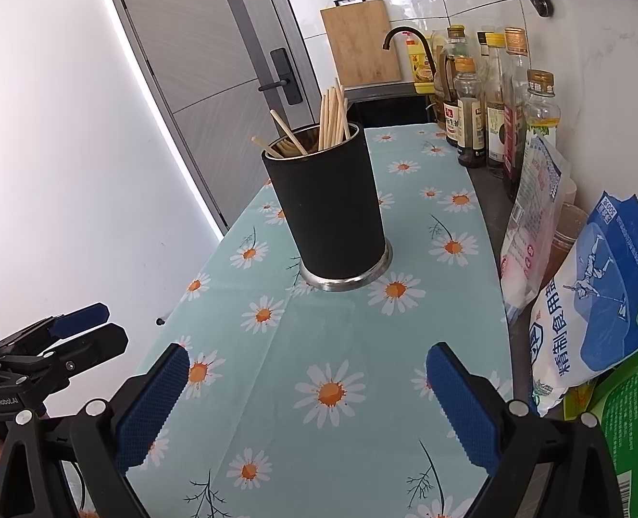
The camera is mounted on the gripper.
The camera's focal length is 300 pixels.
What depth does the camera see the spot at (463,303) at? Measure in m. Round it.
0.27
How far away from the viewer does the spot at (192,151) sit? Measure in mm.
1534
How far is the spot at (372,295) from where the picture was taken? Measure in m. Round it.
0.32
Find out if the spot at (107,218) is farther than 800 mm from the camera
yes
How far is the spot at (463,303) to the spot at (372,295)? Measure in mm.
100
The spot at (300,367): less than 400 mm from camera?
yes
